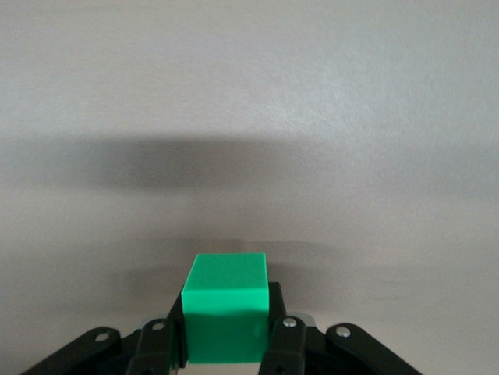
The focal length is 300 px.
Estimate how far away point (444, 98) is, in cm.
16.4
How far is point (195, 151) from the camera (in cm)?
17.1
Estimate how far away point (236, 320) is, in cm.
12.1
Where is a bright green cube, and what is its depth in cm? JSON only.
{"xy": [226, 288], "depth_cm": 12.1}
